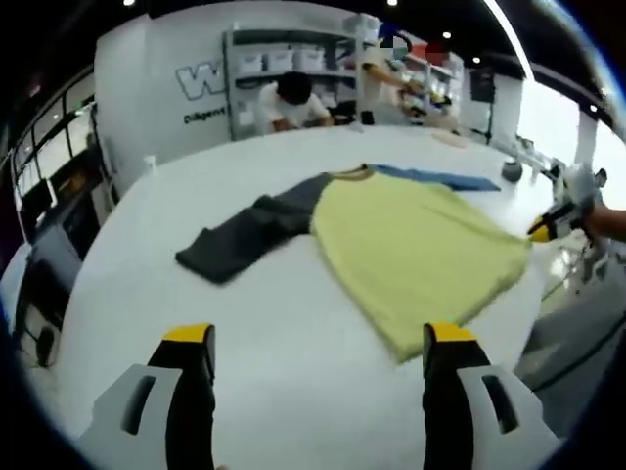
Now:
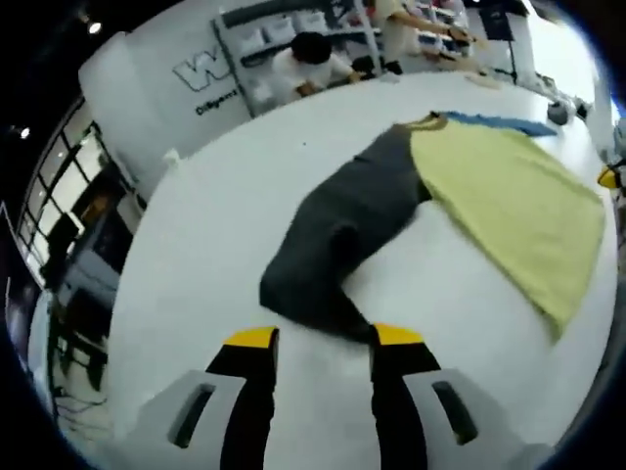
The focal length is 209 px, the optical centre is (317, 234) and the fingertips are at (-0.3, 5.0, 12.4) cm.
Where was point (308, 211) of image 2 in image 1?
[220, 229]
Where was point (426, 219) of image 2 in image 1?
[297, 248]
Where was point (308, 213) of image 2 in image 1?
[220, 229]
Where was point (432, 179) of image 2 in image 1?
[319, 220]
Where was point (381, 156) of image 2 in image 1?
[294, 197]
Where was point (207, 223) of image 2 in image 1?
[160, 226]
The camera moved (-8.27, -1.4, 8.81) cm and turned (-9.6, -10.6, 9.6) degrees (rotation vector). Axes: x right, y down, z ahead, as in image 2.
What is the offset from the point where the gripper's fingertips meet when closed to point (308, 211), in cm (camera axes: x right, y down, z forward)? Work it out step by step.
Match in image 1: (220, 229)
Lens distortion: too large to triangulate
Estimated depth ≈ 22.3 cm
Right of the camera ≈ -1.0 cm
Down from the camera ≈ -2.6 cm
From the fingertips = (right, down, depth) - fingertips = (-1.0, -2.6, 22.3) - (-0.3, 5.0, 12.4) = (-0.7, -7.6, 9.9) cm
If I closed now, would that point be between the fingertips? no
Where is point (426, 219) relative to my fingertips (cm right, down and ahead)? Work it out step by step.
Match in image 1: (297, 248)
Lens distortion: too large to triangulate
Estimated depth ≈ 19.1 cm
Right of the camera ≈ 11.1 cm
Down from the camera ≈ -1.5 cm
From the fingertips = (right, down, depth) - fingertips = (11.1, -1.5, 19.1) - (-0.3, 5.0, 12.4) = (11.4, -6.5, 6.7) cm
If I closed now, would that point be between the fingertips? no
